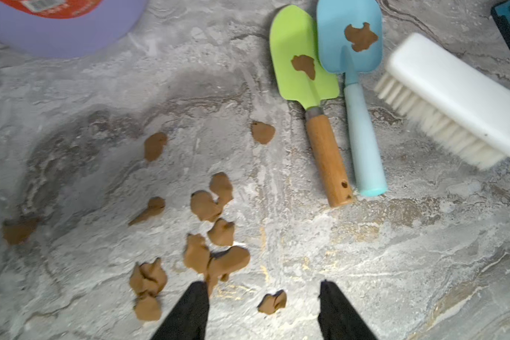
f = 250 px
gap fingertips the hand trowel at pixel x=307, y=84 (cm):
20
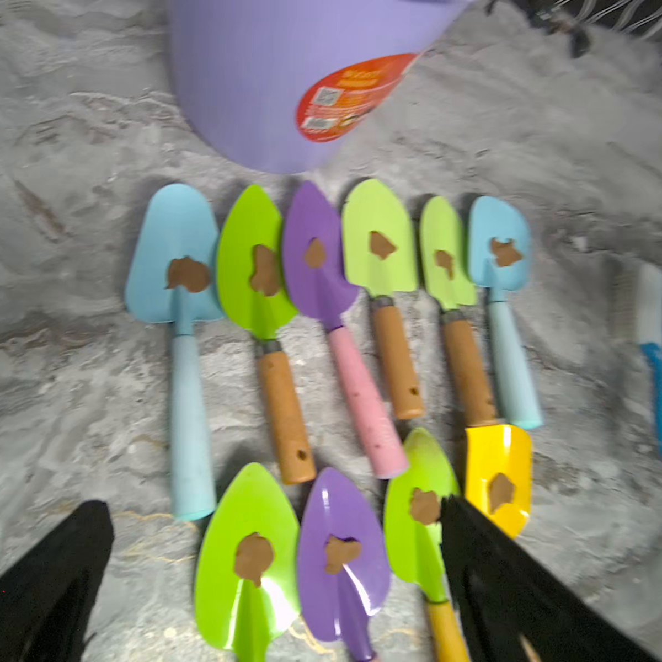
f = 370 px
gap fingertips the purple trowel at pixel x=344, y=569 (cm):
20
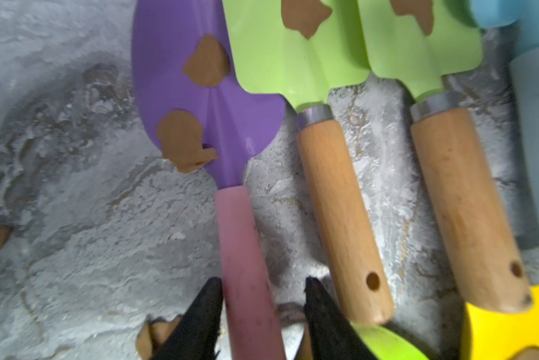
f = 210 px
gap fingertips the purple-bladed hand trowel at pixel x=240, y=118 (cm):
8
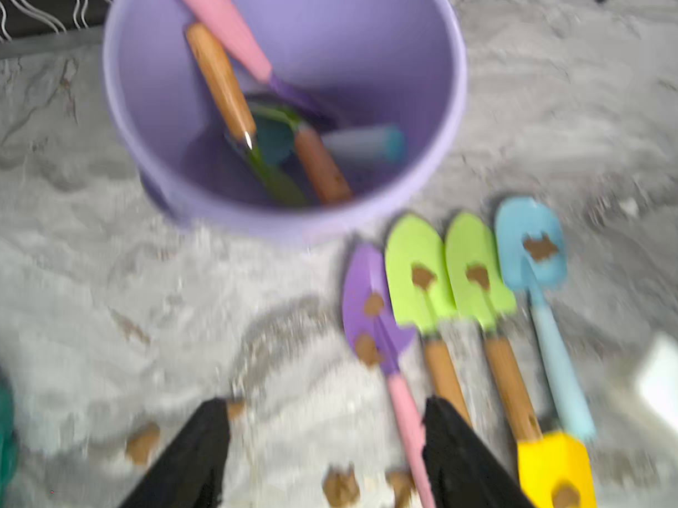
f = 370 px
gap fingertips the lavender bucket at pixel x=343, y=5 (cm):
28
